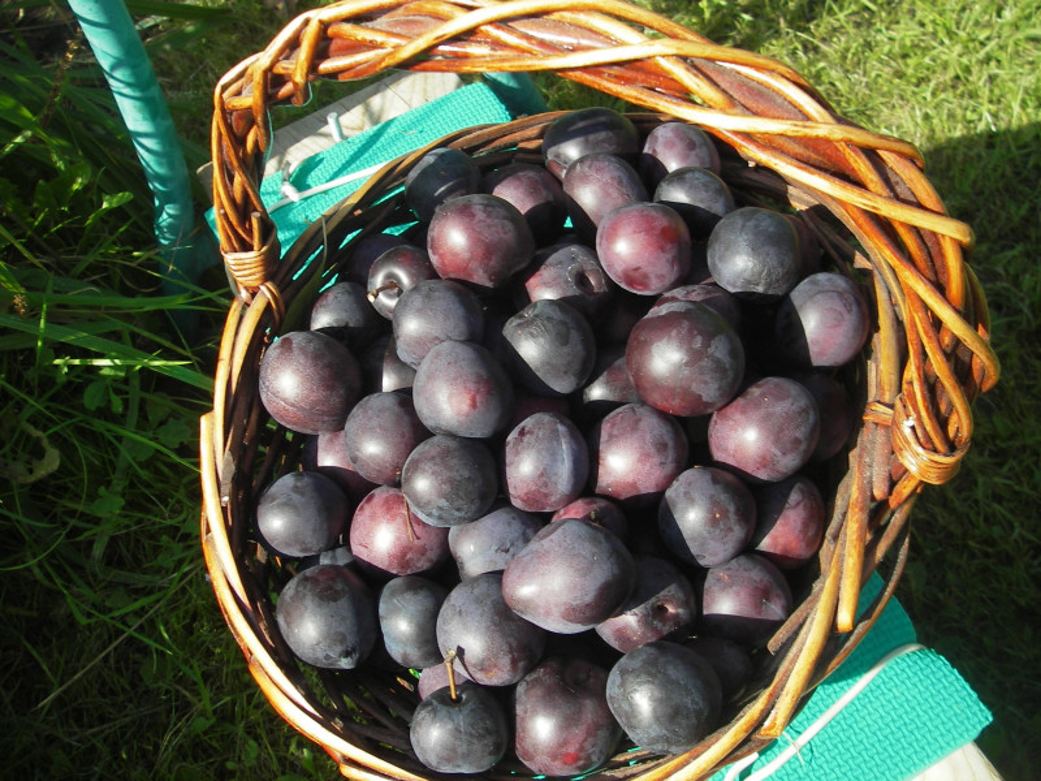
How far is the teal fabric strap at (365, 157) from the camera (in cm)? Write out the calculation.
Edge pixels: (270, 215), (491, 87)
Physical size: about 16.1 cm
Size in the image = sqrt((491 - 270)^2 + (215 - 87)^2) = 255 px
Focal length: about 1100 px
Depth = focal length * physical size / size in the image = 1100 * 16.1 / 255 = 69.5 cm
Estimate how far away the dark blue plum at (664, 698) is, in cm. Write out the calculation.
Edge pixels: (606, 697), (722, 697)
Physical size: about 4.2 cm
Size in the image = 722 - 606 = 116 px
Depth = focal length * physical size / size in the image = 1100 * 4.2 / 116 = 39.8 cm
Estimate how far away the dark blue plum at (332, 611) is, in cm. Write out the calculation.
Edge pixels: (326, 564), (326, 669)
Physical size: about 4.1 cm
Size in the image = 669 - 564 = 105 px
Depth = focal length * physical size / size in the image = 1100 * 4.1 / 105 = 43.0 cm
